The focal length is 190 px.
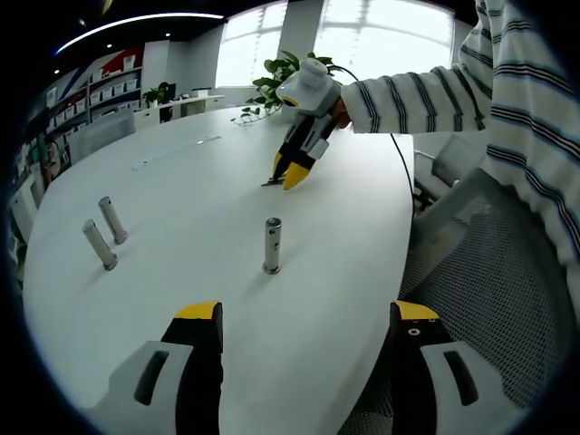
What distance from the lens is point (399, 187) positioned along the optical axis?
16.35 inches

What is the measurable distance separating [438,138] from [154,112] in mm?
3711

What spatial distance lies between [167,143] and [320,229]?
570mm

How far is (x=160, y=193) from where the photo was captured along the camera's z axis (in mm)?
266

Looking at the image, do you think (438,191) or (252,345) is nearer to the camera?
(252,345)

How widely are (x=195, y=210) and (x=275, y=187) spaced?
13.9cm

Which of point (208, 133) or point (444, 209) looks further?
point (208, 133)

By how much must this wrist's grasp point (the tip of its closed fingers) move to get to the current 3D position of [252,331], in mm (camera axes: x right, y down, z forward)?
(-47, 35, 25)

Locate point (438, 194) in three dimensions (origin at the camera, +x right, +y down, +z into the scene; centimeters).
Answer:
(106.0, -21.2, 122.2)

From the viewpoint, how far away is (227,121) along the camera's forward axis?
0.71m

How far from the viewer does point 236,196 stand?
0.29 m

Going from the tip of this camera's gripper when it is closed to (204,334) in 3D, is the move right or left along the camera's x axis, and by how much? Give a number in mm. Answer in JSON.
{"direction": "left", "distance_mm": 48}

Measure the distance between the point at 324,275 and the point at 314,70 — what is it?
0.25 meters

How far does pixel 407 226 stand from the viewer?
294 millimetres

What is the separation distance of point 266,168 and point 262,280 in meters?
0.26

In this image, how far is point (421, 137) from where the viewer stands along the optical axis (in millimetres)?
1818

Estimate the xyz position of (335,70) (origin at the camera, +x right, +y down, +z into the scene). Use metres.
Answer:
(0.143, -0.657, 0.633)

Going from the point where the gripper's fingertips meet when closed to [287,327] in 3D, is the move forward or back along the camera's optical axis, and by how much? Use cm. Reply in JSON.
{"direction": "forward", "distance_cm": 3.3}

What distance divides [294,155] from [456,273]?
283mm

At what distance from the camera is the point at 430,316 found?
78 mm

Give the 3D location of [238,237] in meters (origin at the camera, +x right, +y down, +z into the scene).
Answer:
(-0.077, 0.020, 0.221)

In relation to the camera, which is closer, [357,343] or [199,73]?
[357,343]

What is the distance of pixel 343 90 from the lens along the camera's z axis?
23.2cm

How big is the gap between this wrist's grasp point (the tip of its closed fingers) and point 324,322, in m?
0.06

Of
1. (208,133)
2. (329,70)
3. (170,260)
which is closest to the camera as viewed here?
(170,260)

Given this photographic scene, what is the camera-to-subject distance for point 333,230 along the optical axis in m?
0.26

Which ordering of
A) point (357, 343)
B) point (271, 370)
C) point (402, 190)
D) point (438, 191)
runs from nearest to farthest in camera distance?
point (271, 370), point (357, 343), point (402, 190), point (438, 191)
